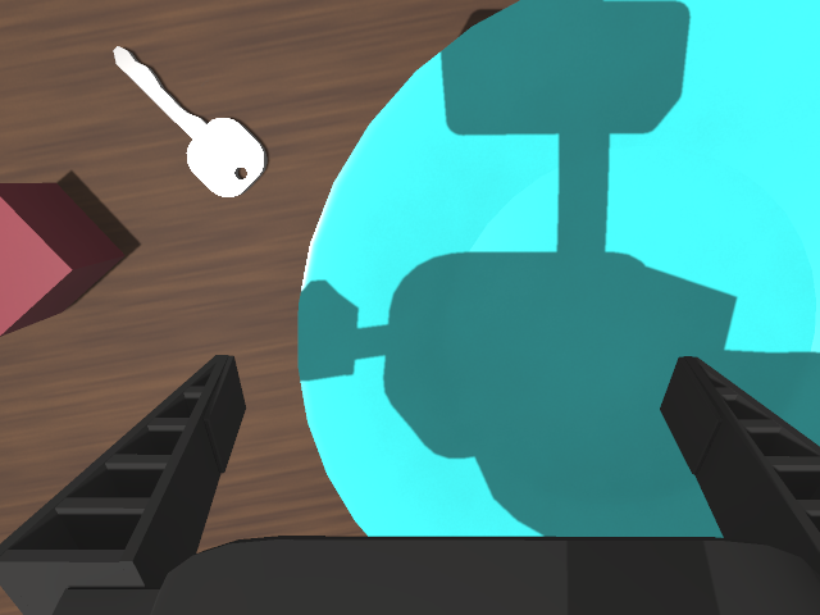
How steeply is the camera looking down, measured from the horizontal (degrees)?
77
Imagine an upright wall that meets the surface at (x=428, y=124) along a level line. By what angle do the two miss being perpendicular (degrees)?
20
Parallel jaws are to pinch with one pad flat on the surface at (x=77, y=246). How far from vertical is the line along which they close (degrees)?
90
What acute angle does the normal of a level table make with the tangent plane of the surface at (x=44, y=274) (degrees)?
90
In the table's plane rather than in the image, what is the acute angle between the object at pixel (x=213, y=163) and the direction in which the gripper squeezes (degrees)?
46
